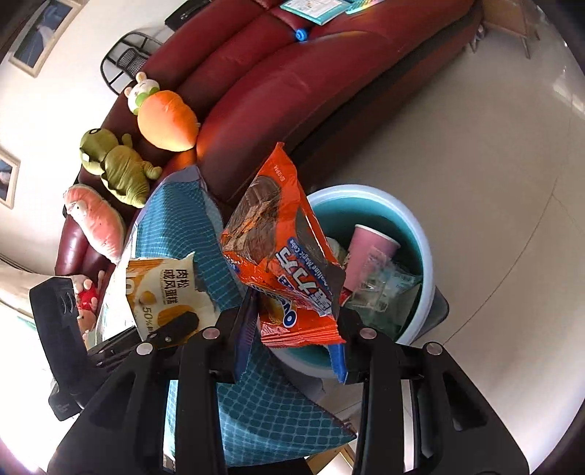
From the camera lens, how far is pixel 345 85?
0.489 meters

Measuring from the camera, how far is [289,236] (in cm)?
7.3

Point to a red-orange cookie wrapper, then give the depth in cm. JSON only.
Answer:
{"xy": [277, 238], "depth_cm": 7.5}

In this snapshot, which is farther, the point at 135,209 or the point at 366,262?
the point at 135,209

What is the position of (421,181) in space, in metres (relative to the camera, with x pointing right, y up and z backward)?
(0.419, 0.174, -0.608)

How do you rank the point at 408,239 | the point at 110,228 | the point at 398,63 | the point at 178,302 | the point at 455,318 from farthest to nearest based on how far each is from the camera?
the point at 110,228
the point at 398,63
the point at 455,318
the point at 408,239
the point at 178,302

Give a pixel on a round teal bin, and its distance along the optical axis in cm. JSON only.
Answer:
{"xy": [413, 219], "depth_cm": 20.0}

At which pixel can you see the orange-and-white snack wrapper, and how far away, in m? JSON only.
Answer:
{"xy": [164, 288], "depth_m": 0.171}

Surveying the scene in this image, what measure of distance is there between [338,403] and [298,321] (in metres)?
0.611

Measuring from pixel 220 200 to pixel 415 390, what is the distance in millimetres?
588

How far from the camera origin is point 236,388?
0.673 feet

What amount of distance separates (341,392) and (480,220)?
61.5cm

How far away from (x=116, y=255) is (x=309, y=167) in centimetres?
100.7

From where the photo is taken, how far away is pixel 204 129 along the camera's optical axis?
75.1cm

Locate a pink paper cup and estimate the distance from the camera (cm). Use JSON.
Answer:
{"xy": [365, 251], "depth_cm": 26.8}

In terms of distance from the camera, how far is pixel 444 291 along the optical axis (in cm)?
46.6

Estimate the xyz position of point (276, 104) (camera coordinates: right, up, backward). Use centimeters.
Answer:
(-3.2, 34.4, -51.4)

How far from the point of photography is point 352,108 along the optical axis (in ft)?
1.851

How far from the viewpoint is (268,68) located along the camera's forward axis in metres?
0.632

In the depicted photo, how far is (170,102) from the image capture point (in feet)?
2.362

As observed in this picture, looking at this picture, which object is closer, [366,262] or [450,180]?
[366,262]
